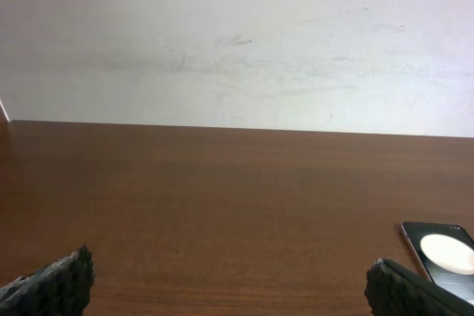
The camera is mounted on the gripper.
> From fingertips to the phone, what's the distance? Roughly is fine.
32 cm
